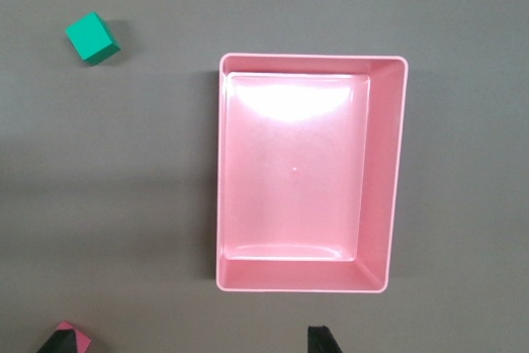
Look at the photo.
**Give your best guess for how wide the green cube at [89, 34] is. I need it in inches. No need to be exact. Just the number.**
2

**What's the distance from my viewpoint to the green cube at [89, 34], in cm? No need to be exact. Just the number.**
54

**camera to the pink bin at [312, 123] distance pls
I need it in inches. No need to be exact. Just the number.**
24

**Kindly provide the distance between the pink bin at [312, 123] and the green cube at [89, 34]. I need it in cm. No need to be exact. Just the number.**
35

